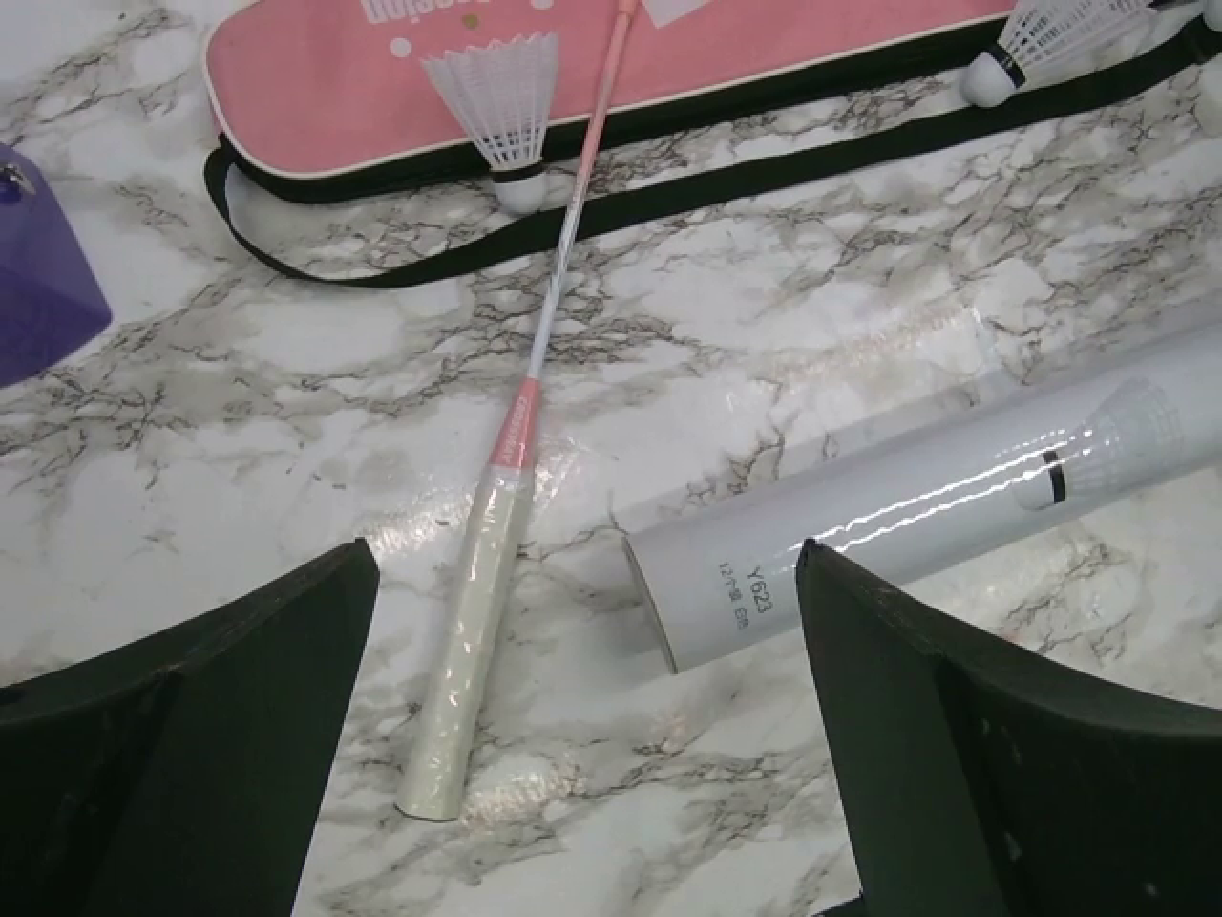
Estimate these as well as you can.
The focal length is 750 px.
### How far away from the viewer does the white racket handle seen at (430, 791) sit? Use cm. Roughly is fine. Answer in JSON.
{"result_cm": 33}

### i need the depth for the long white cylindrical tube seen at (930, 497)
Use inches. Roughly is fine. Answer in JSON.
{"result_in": 12}

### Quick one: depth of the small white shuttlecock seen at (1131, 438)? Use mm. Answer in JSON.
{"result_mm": 321}

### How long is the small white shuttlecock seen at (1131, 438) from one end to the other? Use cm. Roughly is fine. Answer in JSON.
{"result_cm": 7}

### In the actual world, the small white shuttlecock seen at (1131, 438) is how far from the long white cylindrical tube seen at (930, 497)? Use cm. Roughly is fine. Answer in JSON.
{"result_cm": 9}

